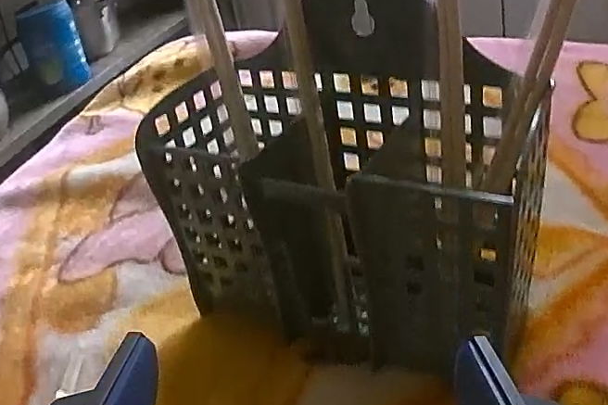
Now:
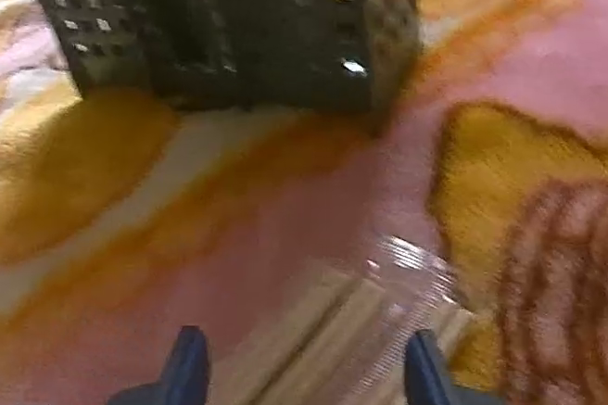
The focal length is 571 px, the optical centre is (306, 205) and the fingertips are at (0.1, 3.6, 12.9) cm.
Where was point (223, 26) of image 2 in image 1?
[366, 302]
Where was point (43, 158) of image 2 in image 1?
[171, 382]
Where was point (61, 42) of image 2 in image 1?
[186, 263]
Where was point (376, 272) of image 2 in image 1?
out of view
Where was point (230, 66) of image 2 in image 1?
[365, 330]
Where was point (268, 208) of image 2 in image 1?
out of view
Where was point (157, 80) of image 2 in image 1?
[289, 330]
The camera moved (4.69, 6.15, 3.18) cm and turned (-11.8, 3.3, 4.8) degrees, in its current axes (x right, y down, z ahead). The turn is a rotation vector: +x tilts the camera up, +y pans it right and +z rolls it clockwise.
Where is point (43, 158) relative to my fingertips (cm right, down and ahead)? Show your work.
In image 1: (171, 382)
Lens distortion: too large to triangulate
Estimated depth ≈ 25.7 cm
Right of the camera ≈ -12.9 cm
Down from the camera ≈ -2.3 cm
Offset = (right, down, depth) - fingertips = (-12.9, -2.3, 25.7) - (0.1, 3.6, 12.9) = (-13.0, -5.9, 12.8) cm
Would closing now pinch that exact spot? no
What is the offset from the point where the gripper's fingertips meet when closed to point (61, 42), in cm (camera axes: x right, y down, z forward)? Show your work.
In image 1: (186, 263)
Lens distortion: too large to triangulate
Estimated depth ≈ 27.0 cm
Right of the camera ≈ -12.8 cm
Down from the camera ≈ -8.5 cm
Offset = (right, down, depth) - fingertips = (-12.8, -8.5, 27.0) - (0.1, 3.6, 12.9) = (-12.9, -12.1, 14.1) cm
Would closing now pinch that exact spot? no
